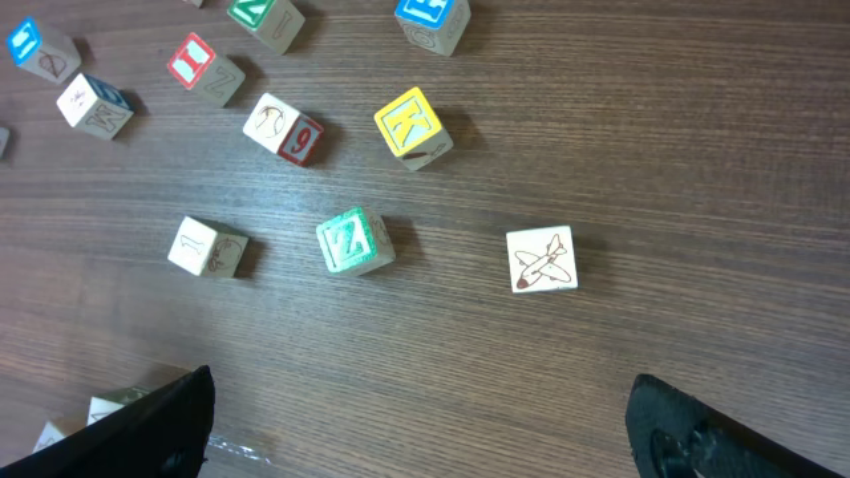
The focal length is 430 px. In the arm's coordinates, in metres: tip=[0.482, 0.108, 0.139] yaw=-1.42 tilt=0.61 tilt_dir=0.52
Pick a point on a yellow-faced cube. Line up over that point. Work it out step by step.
Yellow-faced cube: at (412, 128)
Where the gripper would land: (488, 335)
Gap right in the image: about -0.035 m
Gap up in the image: about 0.109 m
Image right, in the arm's axes = (cos(yaw), sin(yaw)) = (cos(-1.42), sin(-1.42)) = (0.150, -0.989)
Image up, in the arm's axes = (-sin(yaw), cos(yaw)) = (0.989, 0.150)
Move = gap right * image right + gap up * image up = -0.035 * (0.150, -0.989) + 0.109 * (0.989, 0.150) = (0.103, 0.051) m
New position = tip + move = (0.482, 0.108) + (0.103, 0.051) = (0.585, 0.159) m
Length of the move = sqrt(0.103^2 + 0.051^2) = 0.115 m
Lined up already (within 0.02 m)? 0.115 >= 0.02, so no
